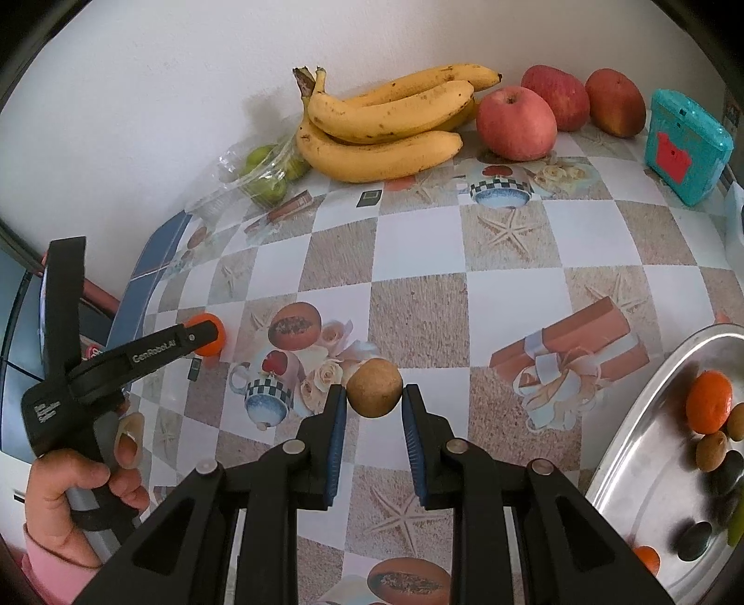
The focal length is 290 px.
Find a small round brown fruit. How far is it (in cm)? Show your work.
Position in the image: (375, 385)
Endpoints: (355, 410), (396, 366)
Span in pixels = sqrt((396 - 355)**2 + (410 - 366)**2) = 60 px
True span ~ 2.6 cm
Distance = focal length * true span / span in pixels = 290 * 2.6 / 60 = 12.6 cm
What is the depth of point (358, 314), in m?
0.200
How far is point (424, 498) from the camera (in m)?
0.062
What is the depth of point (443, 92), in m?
0.180
